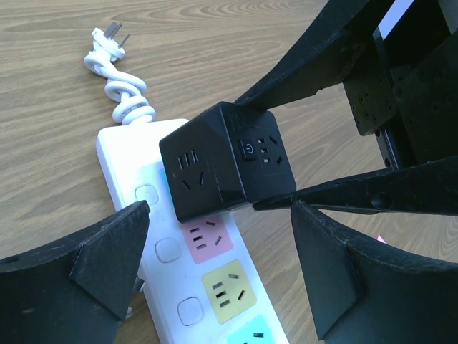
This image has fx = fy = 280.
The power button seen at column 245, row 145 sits 3.7cm from the gripper's fingertips.
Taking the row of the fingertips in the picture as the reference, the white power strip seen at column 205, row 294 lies below it.
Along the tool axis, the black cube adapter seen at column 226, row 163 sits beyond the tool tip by 1.8cm.
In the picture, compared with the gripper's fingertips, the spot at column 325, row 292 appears lower.
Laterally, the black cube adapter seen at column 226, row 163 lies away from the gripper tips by 0.3cm to the right.
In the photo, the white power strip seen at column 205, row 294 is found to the left of the gripper.
